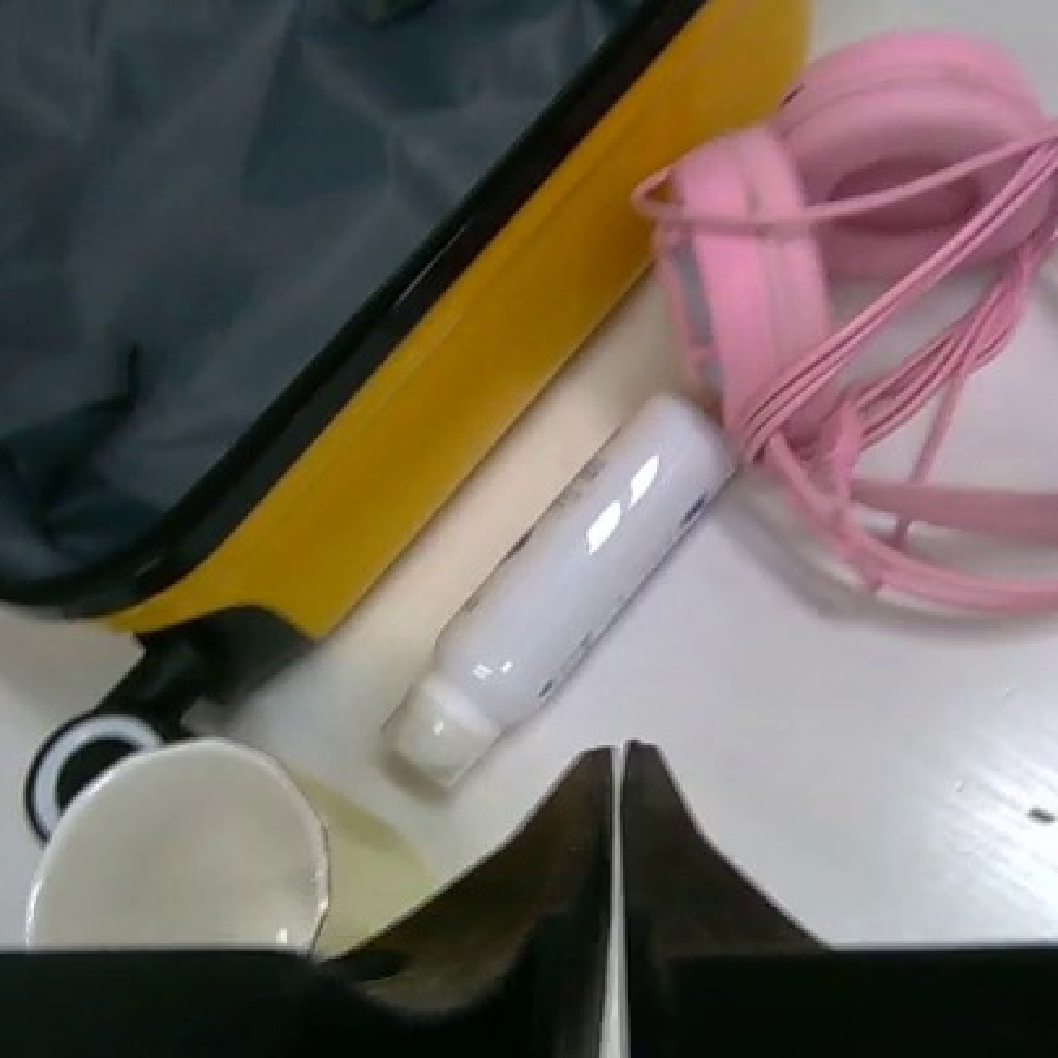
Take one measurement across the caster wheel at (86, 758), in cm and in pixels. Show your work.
Actual size ≈ 4.6 cm
Edge pixels: (26, 806), (139, 717)
Size in the image = sqrt((139 - 26)^2 + (806 - 717)^2) = 144 px
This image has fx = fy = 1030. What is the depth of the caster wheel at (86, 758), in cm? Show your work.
Distance from the camera = focal length * actual size / size in the image = 1030 * 4.6 / 144 = 32.9 cm
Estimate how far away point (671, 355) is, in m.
0.42
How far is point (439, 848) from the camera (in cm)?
36.4
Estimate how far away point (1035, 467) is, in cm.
37.8
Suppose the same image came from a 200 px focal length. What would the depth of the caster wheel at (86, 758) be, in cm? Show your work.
Distance from the camera = focal length * actual size / size in the image = 200 * 4.6 / 144 = 6.4 cm
